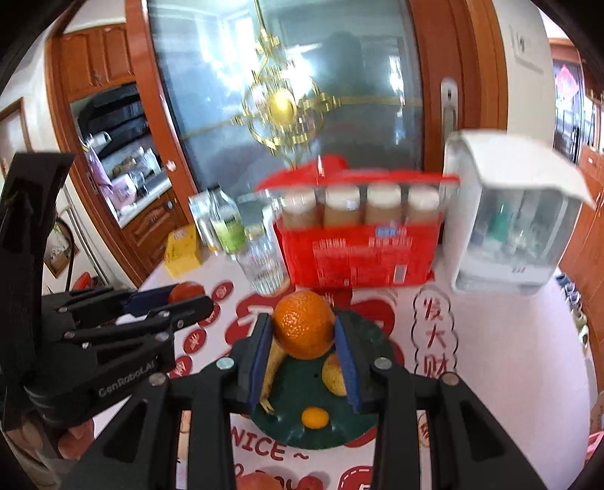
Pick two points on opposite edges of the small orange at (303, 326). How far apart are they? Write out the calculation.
Real span: about 3.7 cm
Endpoints: (303, 290), (303, 359)
Apparent span = 359 - 290 = 69 px
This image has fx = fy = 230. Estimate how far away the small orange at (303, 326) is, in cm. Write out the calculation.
Distance = focal length * real span / apparent span = 230 * 3.7 / 69 = 12.3 cm
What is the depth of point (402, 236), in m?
0.33
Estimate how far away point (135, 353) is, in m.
0.08
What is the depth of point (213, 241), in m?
0.57
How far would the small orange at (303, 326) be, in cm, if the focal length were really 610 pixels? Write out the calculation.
Distance = focal length * real span / apparent span = 610 * 3.7 / 69 = 32.7 cm
